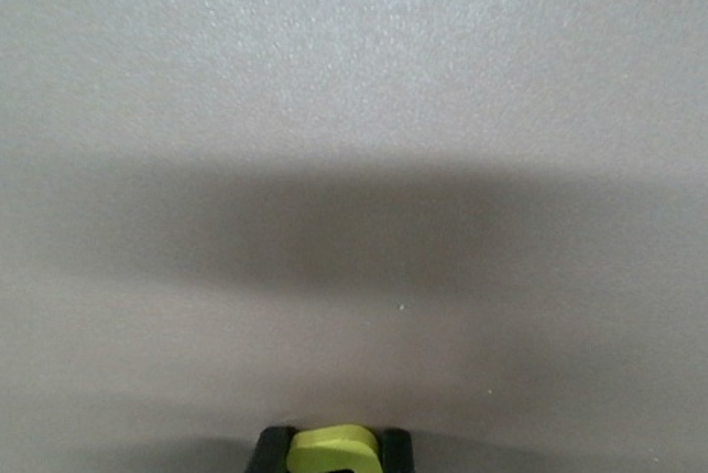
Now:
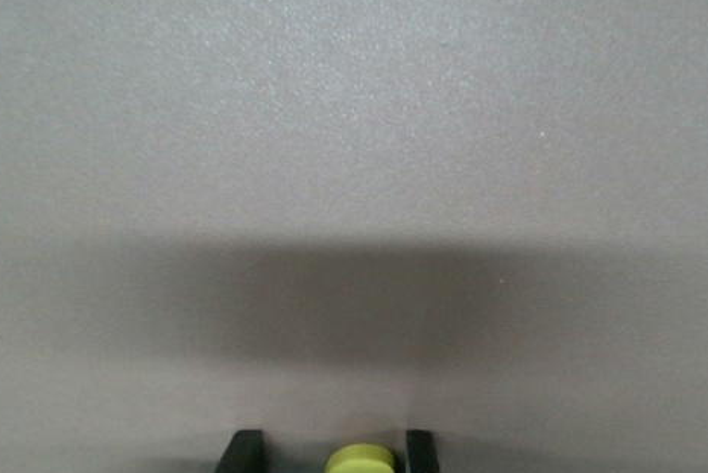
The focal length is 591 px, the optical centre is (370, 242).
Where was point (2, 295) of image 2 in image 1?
out of view
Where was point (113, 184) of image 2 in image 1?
[84, 413]
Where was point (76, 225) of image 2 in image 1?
[50, 445]
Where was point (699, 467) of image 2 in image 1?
out of view
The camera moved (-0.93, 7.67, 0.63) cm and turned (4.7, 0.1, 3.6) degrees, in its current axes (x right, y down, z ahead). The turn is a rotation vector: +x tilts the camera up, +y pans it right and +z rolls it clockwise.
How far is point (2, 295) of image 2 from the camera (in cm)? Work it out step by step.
Match in image 1: out of view, so can't triangulate
Estimated depth ≈ 14.8 cm
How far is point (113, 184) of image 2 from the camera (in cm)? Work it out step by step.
Match in image 1: (84, 413)
Lens distortion: small
Without the rotation = (84, 413) rotated by (-4.7, -0.1, -3.6) degrees = (88, 486)
Parallax in y = 486 - 184 = 302 px
Pixels from centre = 486 - 242 = 244 px
Depth = (focal length × move down - pixels from centre × move ahead) / parallax = (591 × 7.67 - 244 × 0.63) / 302 = (4532.97 - 153.72) / 302 = 4379.25 / 302 = 14.5 cm
